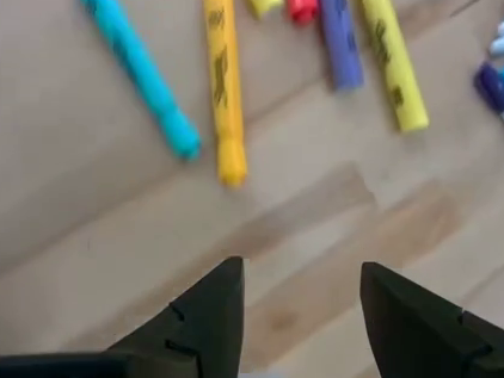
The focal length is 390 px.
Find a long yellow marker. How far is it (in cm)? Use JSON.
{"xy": [223, 84], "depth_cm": 22.5}
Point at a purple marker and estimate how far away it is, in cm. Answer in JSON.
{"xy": [340, 42], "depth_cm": 23.7}
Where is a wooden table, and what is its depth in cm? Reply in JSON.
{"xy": [43, 218], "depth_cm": 22.5}
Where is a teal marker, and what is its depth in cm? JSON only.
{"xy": [141, 73], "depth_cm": 22.3}
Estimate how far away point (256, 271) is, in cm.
25.0
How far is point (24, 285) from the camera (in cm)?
22.5
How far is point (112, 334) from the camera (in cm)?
23.5
